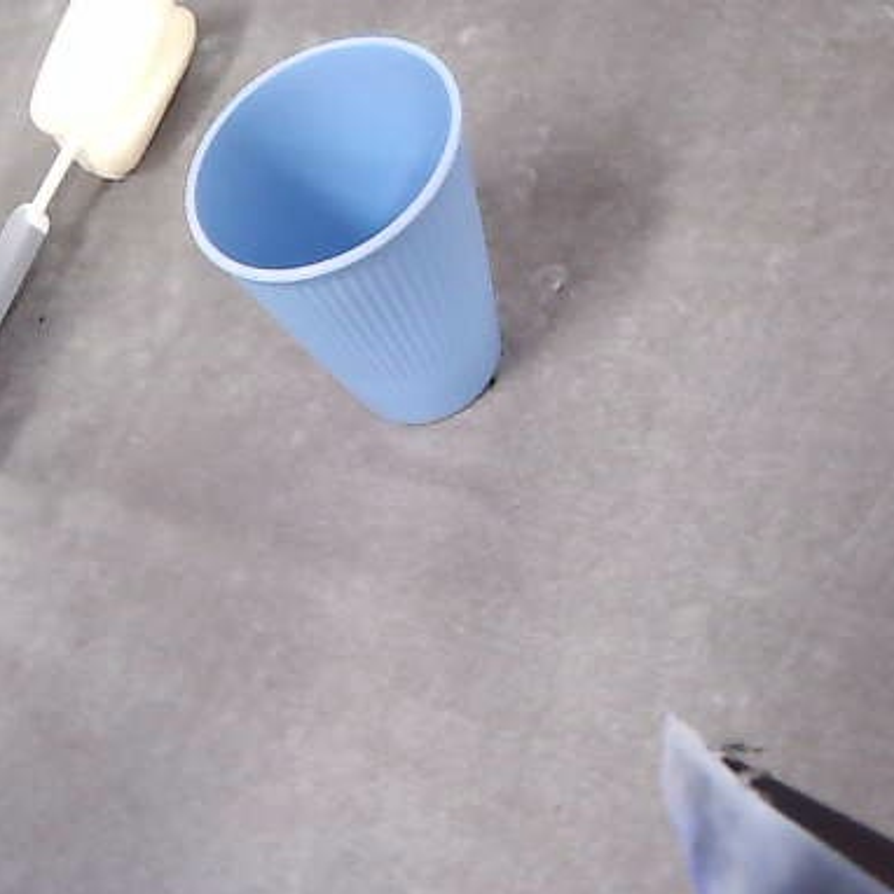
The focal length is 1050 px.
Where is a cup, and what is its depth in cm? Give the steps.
Position in the image: (328, 188)
Edge pixels: (305, 51), (369, 408)
Size in pixels = √((369 − 305)² + (408 − 51)²) = 363 px
Actual size ≈ 11.3 cm
Depth = focal length × actual size ÷ size in pixels = 1050 × 11.3 ÷ 363 = 32.7 cm
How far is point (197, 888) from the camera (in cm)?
34.8
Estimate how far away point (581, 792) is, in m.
0.313
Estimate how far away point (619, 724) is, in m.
0.316
